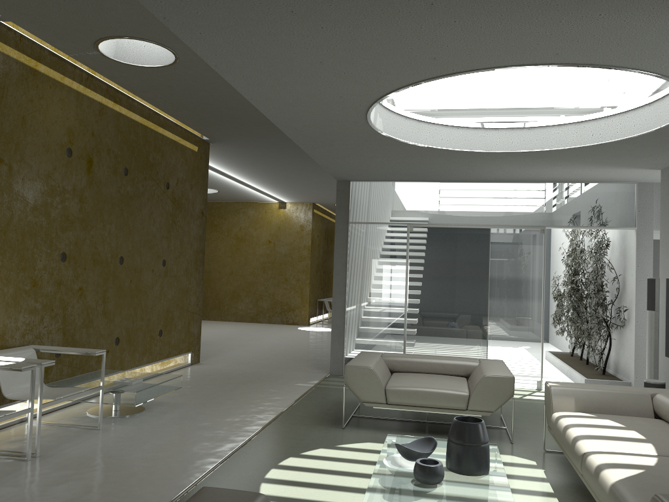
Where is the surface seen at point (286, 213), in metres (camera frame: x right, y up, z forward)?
(-1.30, 1.02, 15.67)

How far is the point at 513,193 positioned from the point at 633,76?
3298 millimetres

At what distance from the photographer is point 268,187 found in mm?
13173

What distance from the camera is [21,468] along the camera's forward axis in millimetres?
3885

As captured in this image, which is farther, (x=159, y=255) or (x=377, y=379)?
(x=159, y=255)

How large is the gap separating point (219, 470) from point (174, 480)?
33cm

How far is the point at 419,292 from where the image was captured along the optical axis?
7.80m

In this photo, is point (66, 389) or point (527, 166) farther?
point (527, 166)

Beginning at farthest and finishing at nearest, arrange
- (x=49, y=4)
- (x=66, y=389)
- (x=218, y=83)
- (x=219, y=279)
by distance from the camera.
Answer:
1. (x=219, y=279)
2. (x=218, y=83)
3. (x=66, y=389)
4. (x=49, y=4)

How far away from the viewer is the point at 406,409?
5.09 metres

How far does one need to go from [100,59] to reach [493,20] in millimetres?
3916

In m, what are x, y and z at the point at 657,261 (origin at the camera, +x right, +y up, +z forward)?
(4.17, -0.14, 7.47)

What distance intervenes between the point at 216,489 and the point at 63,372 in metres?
4.06

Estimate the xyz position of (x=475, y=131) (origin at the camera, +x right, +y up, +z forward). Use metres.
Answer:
(1.44, 1.23, 5.93)

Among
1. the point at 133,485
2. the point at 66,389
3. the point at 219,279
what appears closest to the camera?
the point at 133,485

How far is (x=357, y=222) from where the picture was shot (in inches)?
314

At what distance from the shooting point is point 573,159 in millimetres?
6200

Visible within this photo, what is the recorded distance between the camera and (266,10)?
2932 millimetres

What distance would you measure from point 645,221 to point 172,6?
21.5 feet

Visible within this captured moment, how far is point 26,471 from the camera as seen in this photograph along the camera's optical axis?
12.6ft

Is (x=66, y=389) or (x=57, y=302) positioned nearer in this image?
(x=66, y=389)

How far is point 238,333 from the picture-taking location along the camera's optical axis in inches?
512

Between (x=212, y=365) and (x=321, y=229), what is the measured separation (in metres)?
8.73
